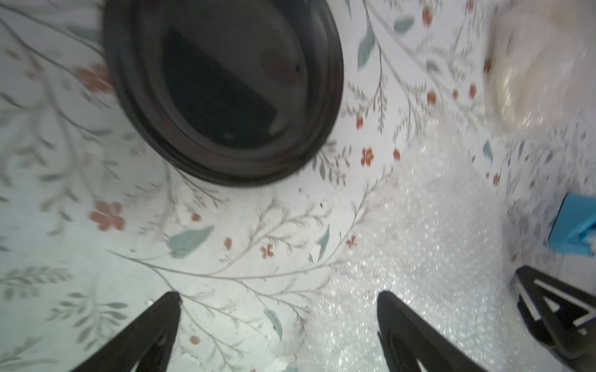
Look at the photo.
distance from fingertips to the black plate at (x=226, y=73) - 13 centimeters
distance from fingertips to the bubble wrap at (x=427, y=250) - 20 centimeters
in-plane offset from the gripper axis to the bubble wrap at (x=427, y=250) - 15 centimeters right / 8 centimeters down
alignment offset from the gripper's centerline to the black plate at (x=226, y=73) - 4 centimeters left / 9 centimeters up
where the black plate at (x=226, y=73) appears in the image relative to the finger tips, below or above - above
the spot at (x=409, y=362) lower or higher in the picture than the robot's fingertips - lower
